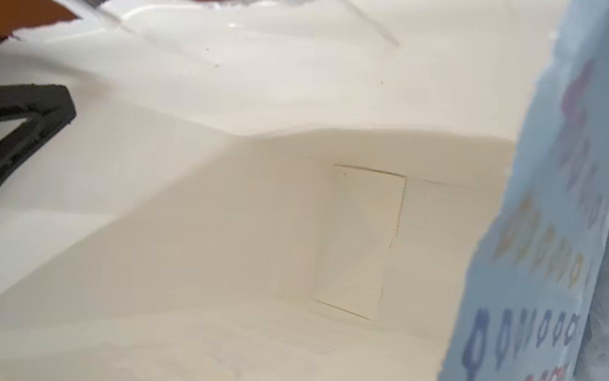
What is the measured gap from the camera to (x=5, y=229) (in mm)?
200

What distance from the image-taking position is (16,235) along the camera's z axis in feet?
0.662

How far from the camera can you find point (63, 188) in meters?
0.213

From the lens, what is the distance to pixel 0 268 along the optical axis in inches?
7.77

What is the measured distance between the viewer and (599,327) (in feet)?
0.961
